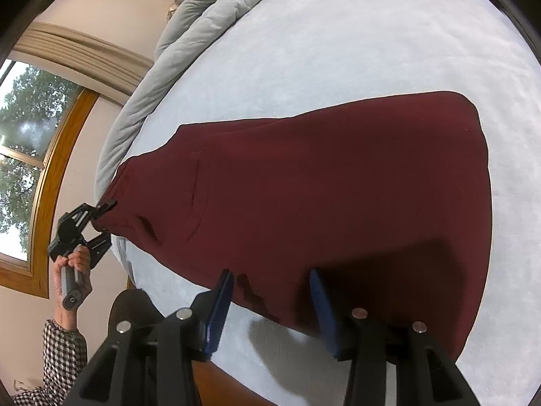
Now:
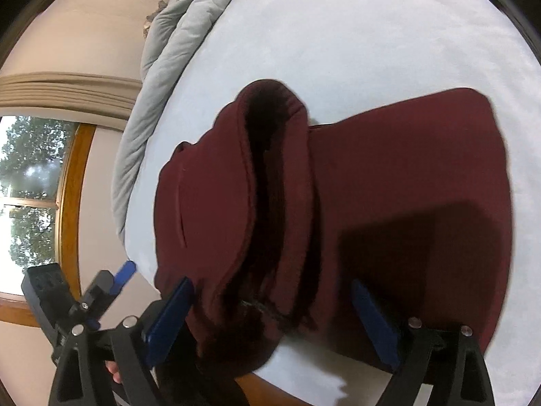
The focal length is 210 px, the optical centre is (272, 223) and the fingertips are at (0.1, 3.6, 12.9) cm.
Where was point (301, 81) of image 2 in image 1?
[311, 81]
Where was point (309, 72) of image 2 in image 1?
[321, 74]
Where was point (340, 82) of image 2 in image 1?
[351, 87]
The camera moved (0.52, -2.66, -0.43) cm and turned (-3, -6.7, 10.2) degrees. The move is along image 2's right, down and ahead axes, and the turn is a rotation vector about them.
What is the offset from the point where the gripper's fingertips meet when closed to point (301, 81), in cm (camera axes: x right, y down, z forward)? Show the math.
Same point in image 1: (311, 81)
Lens distortion: too large to triangulate
Estimated depth ≈ 19.0 cm
Right of the camera ≈ 3.2 cm
Down from the camera ≈ -15.5 cm
From the fingertips = (right, down, depth) - fingertips = (3.2, -15.5, 19.0) - (0.1, 3.6, 12.9) = (3.1, -19.1, 6.1) cm
Between the fingers? no
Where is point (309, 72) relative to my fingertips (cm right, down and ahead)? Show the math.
Same point in image 1: (321, 74)
Lens distortion: too large to triangulate
Estimated depth ≈ 18.2 cm
Right of the camera ≈ 4.0 cm
Down from the camera ≈ -16.4 cm
From the fingertips = (right, down, depth) - fingertips = (4.0, -16.4, 18.2) - (0.1, 3.6, 12.9) = (3.9, -20.0, 5.3) cm
Between the fingers? no
